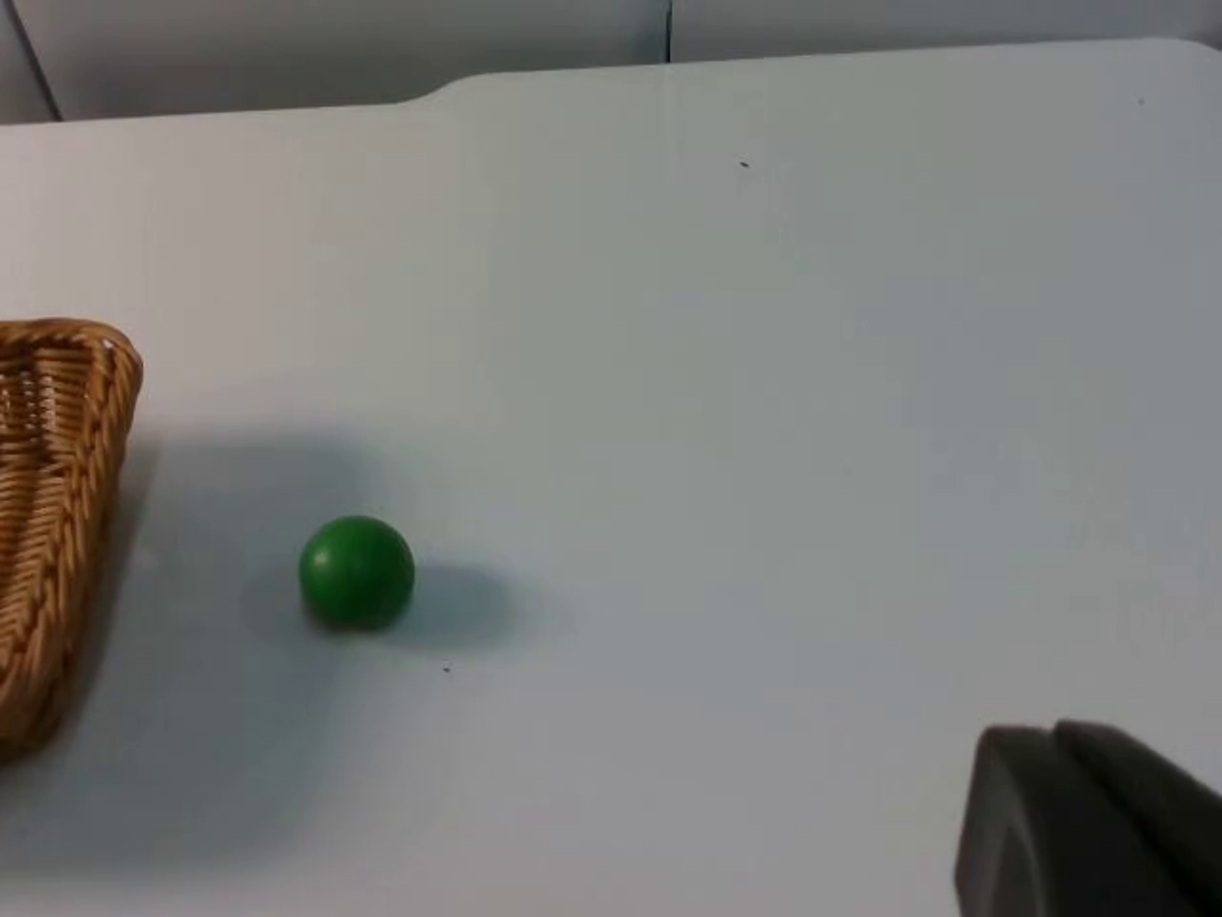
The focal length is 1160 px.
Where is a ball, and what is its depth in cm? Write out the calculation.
Position in the image: (358, 570)
Opposite edges: (298, 574), (415, 574)
Span in pixels = 415 - 298 = 117 px
Real span ≈ 4.4 cm
Depth = focal length * real span / span in pixels = 1160 * 4.4 / 117 = 43.6 cm
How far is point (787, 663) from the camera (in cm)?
45.7
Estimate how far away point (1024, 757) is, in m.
0.109
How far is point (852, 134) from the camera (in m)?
0.699
